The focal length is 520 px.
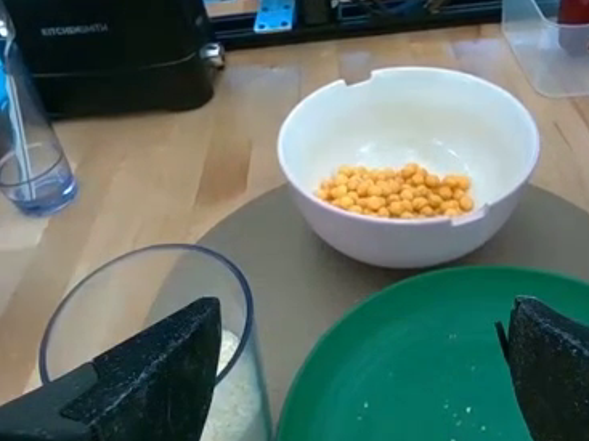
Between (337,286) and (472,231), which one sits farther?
(337,286)

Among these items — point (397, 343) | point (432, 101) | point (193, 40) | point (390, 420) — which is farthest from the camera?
point (193, 40)

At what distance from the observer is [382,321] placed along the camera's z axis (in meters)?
0.330

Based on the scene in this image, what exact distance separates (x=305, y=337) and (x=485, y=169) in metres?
0.194

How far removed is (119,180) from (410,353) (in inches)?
13.48

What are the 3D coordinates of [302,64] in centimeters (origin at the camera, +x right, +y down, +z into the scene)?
(1.0, -19.3, 64.7)

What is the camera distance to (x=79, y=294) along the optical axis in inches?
8.80

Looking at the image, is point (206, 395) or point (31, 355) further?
point (31, 355)

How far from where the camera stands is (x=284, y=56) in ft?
2.199

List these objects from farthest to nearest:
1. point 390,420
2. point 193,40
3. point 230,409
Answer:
point 193,40
point 390,420
point 230,409

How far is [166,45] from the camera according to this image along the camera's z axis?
55.6 centimetres

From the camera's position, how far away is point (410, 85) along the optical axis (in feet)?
1.418

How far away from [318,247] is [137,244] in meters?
0.161

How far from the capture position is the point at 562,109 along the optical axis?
51.6cm

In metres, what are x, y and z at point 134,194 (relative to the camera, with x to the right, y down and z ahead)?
(-0.155, -0.025, 0.509)

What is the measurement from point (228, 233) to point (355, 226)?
0.158 metres

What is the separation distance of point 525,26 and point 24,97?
0.503 m

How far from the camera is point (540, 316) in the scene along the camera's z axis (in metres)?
0.091

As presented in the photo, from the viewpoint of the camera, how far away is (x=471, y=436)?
290 millimetres

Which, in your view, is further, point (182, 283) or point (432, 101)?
point (432, 101)

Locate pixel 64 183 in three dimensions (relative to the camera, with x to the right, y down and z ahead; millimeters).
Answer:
(-222, -35, 508)

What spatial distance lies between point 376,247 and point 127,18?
37.6cm

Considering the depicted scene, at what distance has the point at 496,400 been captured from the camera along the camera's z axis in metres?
0.304
